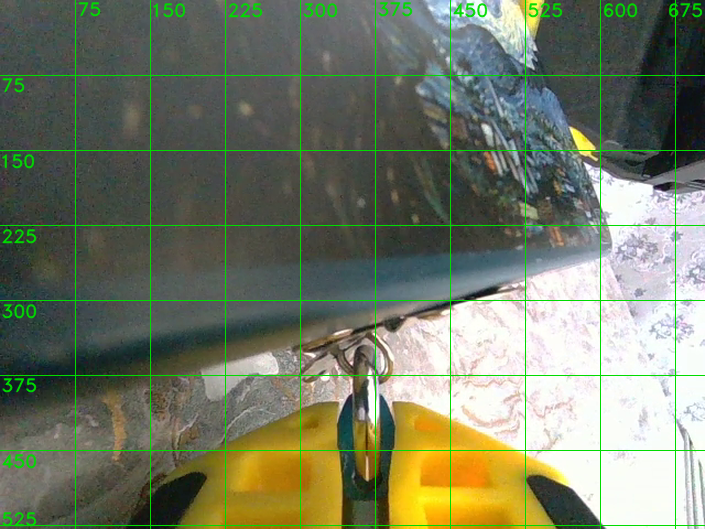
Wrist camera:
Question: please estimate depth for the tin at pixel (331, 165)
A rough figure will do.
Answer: 55 mm

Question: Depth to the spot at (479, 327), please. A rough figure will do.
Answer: 210 mm

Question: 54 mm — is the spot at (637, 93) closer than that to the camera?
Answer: no

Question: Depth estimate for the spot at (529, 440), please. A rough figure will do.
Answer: 209 mm

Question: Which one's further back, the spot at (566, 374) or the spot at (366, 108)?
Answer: the spot at (566, 374)

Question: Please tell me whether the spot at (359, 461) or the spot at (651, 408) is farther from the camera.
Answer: the spot at (651, 408)

